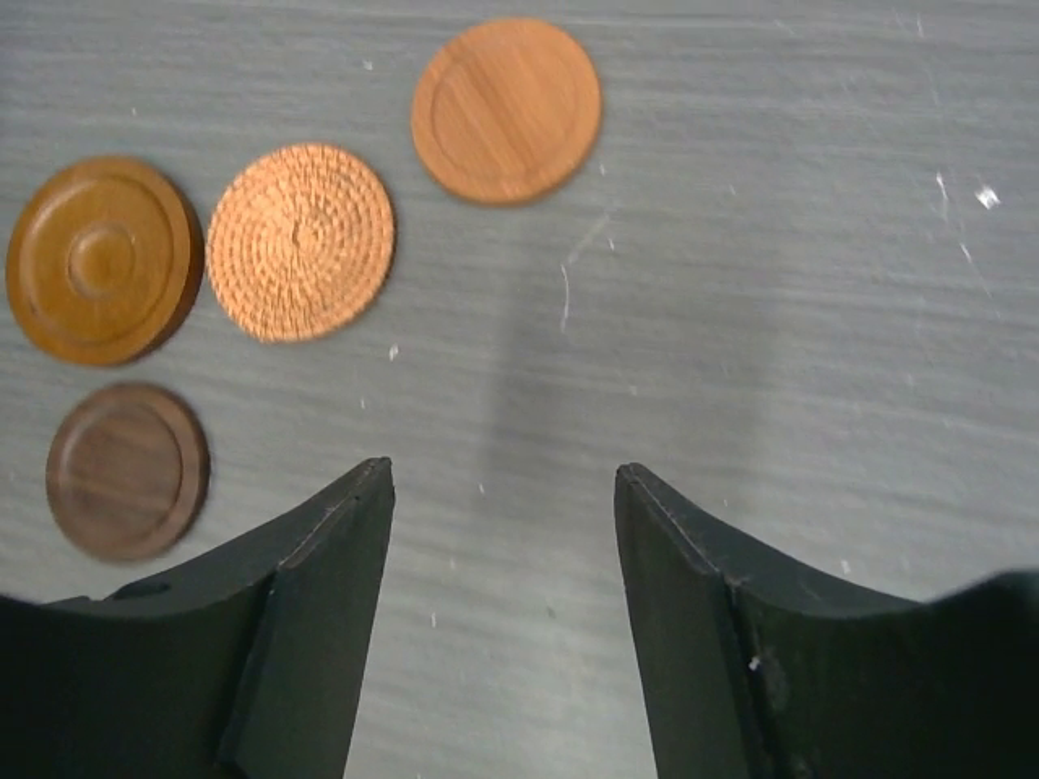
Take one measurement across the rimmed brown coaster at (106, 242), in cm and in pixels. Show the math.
Real span ≈ 10.8 cm
Edges: (104, 158), (104, 364)
Span in pixels = 364 - 158 = 206 px
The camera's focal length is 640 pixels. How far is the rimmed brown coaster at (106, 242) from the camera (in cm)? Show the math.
Depth = focal length * real span / span in pixels = 640 * 10.8 / 206 = 33.6 cm
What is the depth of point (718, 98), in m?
0.28
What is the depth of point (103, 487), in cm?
31.7
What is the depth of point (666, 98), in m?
0.29
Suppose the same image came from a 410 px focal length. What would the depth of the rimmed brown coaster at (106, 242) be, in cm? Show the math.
Depth = focal length * real span / span in pixels = 410 * 10.8 / 206 = 21.5 cm
